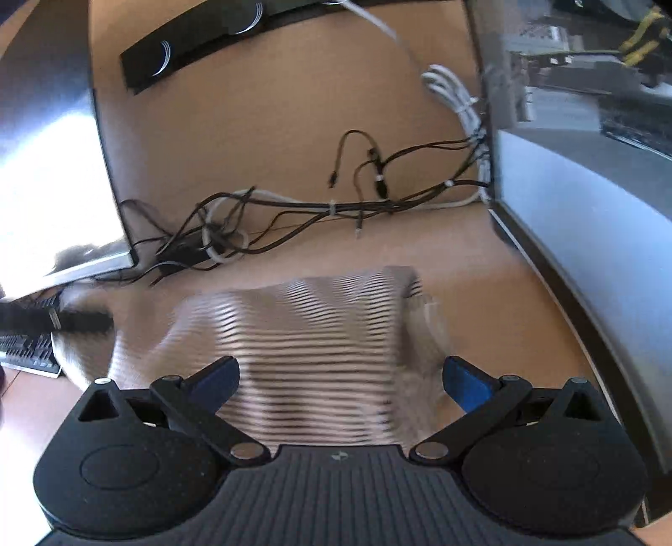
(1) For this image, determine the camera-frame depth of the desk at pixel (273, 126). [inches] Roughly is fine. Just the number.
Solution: 15
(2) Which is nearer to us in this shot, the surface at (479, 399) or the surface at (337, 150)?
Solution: surface at (479, 399)
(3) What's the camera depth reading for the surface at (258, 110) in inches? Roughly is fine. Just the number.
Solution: 15
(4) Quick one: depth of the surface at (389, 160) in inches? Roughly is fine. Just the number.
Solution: 15
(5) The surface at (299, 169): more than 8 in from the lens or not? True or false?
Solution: true
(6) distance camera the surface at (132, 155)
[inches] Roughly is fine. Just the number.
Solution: 17
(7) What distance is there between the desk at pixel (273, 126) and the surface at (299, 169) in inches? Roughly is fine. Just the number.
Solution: 3
